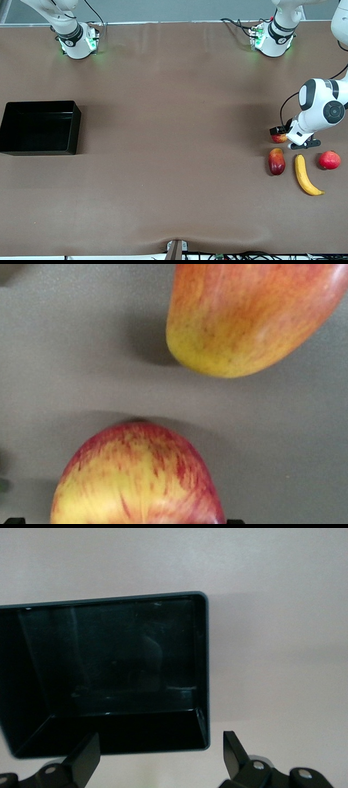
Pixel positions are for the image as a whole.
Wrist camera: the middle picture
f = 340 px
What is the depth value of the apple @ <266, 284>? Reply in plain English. The apple @ <266, 284> is at a depth of 110 mm.
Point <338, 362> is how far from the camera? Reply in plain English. The distance from the camera to point <338, 362> comes out to 172 mm.
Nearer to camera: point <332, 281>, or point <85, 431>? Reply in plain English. Between point <332, 281> and point <85, 431>, the one closer to the camera is point <332, 281>.
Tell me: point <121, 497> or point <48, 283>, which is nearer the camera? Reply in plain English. Of point <121, 497> and point <48, 283>, the shallower in depth is point <121, 497>.
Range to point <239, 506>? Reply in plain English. The depth of point <239, 506> is 190 mm.
